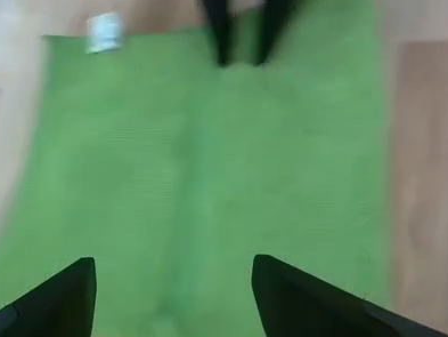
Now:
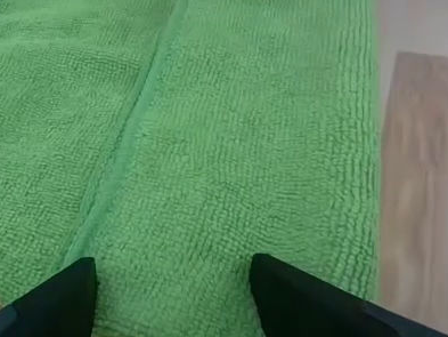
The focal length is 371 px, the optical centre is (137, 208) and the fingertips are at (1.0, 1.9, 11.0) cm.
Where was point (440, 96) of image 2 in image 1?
[442, 88]
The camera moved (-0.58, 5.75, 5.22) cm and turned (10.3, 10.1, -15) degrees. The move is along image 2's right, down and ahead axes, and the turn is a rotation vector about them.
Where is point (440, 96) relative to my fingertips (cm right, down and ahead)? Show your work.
Match in image 1: (442, 88)
Lens distortion: small
Without the rotation = (442, 88) rotated by (-10.3, -10.1, 15) degrees = (350, 230)
Disparity in y = 230 - 96 = 134 px
Pixels from centre = 230 - 208 = 22 px
Depth = (focal length × move down - pixels from centre × move ahead) / disparity = (371 × 5.75 - 22 × 5.22) / 134 = (2133.25 - 114.84) / 134 = 2018.41 / 134 = 15.1 cm
Right of the camera ≈ 12.5 cm
Down from the camera ≈ -4.6 cm
Offset = (right, down, depth) - fingertips = (12.5, -4.6, 15.1) - (1.0, 1.9, 11.0) = (11.5, -6.5, 4.1) cm
Between the fingers? no
